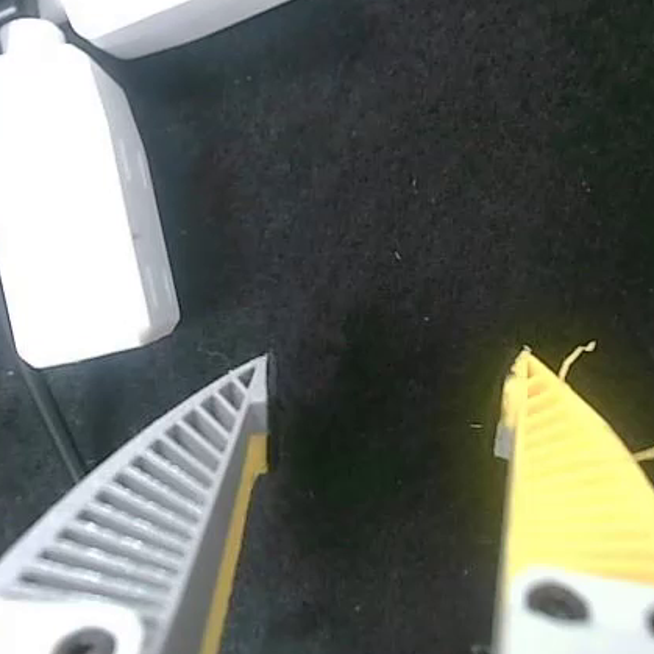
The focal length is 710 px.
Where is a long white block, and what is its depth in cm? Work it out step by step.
Position in the image: (71, 211)
Opposite edges: (28, 19), (104, 354)
Apparent span = sqrt((104 - 28)**2 + (354 - 19)**2) = 344 px
Actual span ~ 5.8 cm
Depth = focal length * actual span / apparent span = 710 * 5.8 / 344 = 12.0 cm
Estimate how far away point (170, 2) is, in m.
0.120
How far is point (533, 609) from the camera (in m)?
0.075
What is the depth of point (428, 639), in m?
0.140
